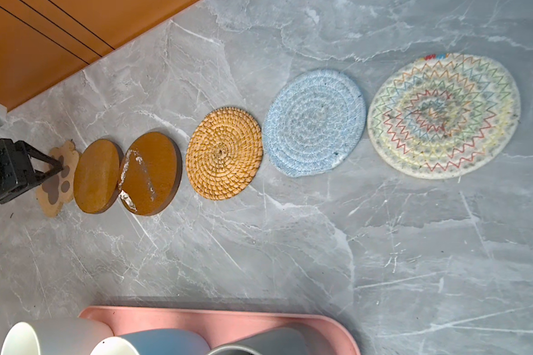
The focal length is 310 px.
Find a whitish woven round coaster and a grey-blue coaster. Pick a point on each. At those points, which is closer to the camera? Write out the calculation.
Whitish woven round coaster: pixel (444, 114), depth ≈ 25.4 cm
Grey-blue coaster: pixel (317, 114), depth ≈ 31.0 cm
Depths: 25.4 < 31.0
Closer: whitish woven round coaster
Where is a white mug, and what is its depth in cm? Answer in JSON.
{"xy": [45, 348], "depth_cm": 31.4}
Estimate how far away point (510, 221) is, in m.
0.23
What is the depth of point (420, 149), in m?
0.26
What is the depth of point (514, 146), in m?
0.23
